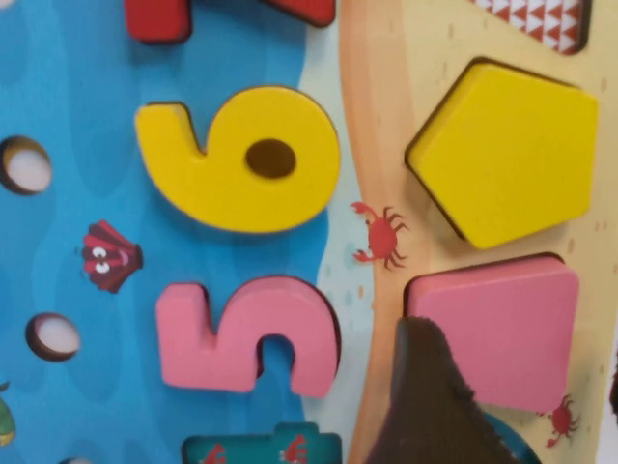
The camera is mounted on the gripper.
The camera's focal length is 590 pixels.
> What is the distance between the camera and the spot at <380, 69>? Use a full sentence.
The distance between the lens and the spot at <380, 69> is 115mm.
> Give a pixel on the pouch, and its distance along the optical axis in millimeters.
I'd need a view that shows the pouch, and this one doesn't.
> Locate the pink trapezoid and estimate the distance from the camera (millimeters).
<502, 330>, 124mm
